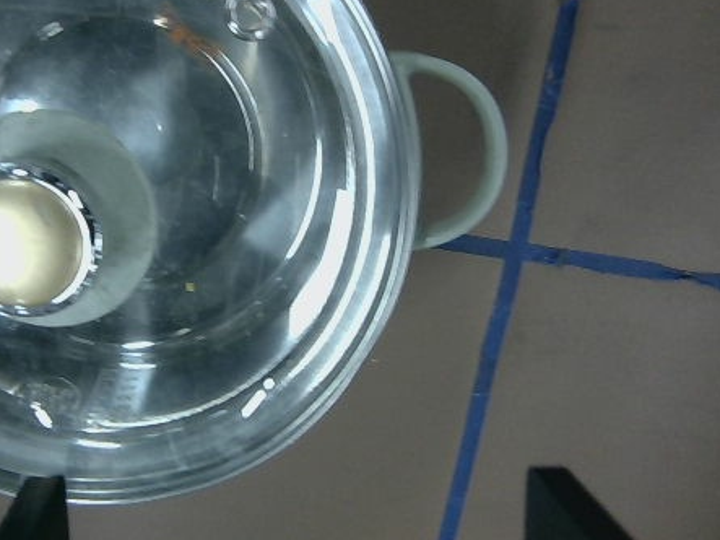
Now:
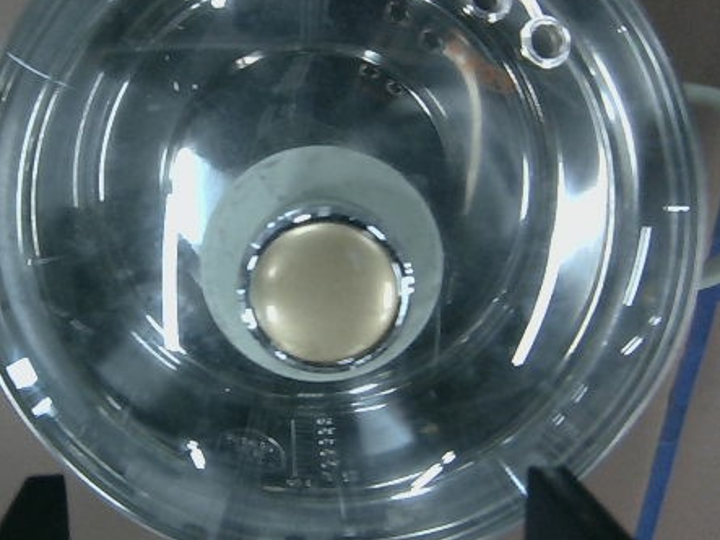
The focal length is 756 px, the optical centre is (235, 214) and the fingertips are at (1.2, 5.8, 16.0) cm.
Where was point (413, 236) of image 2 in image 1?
[125, 195]
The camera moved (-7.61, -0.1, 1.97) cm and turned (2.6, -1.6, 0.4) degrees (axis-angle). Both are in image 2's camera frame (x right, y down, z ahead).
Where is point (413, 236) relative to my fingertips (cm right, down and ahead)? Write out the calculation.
In image 1: (125, 195)
Lens distortion: small
With the camera's turn undone = (125, 195) rotated by (-2.6, 1.6, -0.4) degrees = (146, 230)
Shift in x = 146 - 413 = -267 px
Pixels from centre = 146 - 235 = -89 px
Depth = (focal length · move right - pixels from centre · move ahead) / shift = (756 · (-7.61) - (-89) · 1.97) / (-267) = (-5753.16 - (-175.33)) / (-267) = -5577.83 / (-267) = 20.9 cm
Right of the camera = (x - centre x) · depth / focal length = (413 - 235) · 20.9 / 756 = 4.9 cm
Down from the camera = (y - centre y) · depth / focal length = (236 - 214) · 20.9 / 756 = 0.6 cm
From the fingertips = (right, down, depth) - fingertips = (4.9, 0.6, 20.9) - (1.2, 5.8, 16.0) = (3.7, -5.2, 4.9) cm
Between the fingers? no
